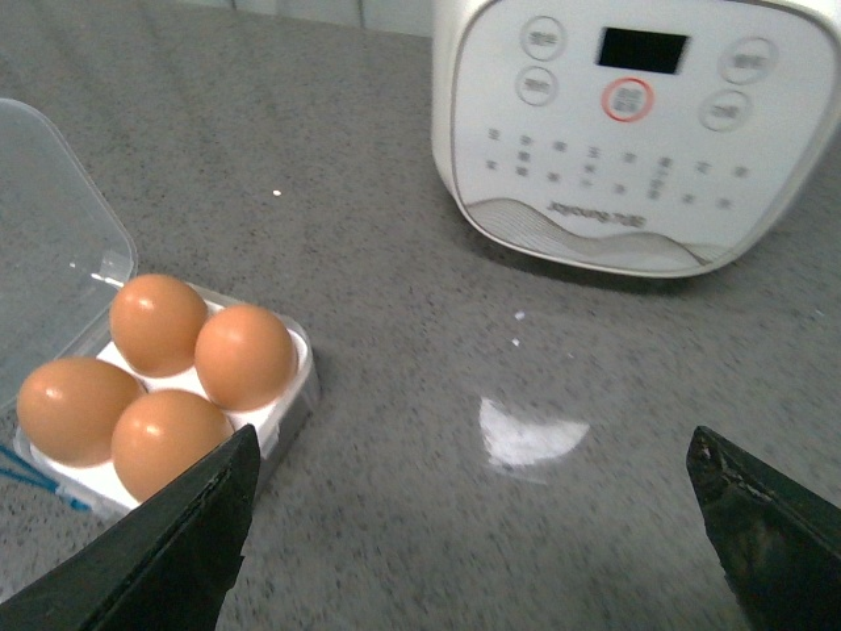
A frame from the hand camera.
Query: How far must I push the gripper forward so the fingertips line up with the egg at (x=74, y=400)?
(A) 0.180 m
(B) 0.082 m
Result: B
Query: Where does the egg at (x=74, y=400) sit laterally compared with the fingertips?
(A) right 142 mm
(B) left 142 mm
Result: B
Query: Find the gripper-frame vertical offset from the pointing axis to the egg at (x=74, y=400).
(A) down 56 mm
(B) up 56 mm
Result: A
